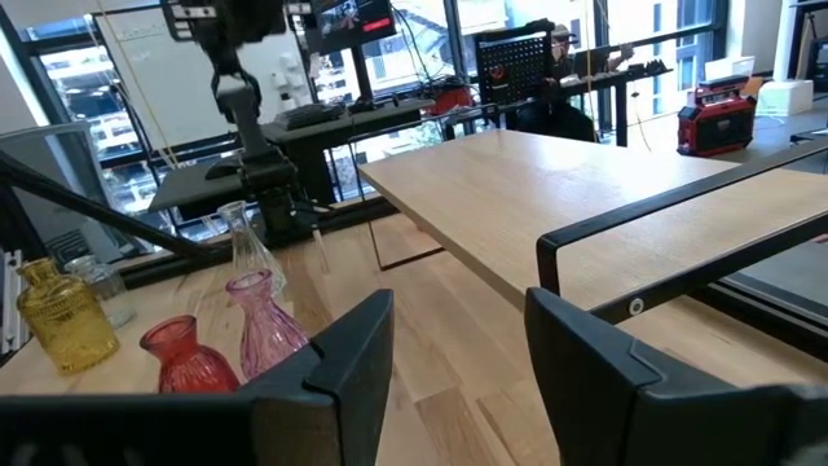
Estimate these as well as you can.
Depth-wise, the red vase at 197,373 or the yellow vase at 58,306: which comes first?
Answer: The red vase.
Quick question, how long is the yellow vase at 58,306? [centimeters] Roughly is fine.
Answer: ~13cm.
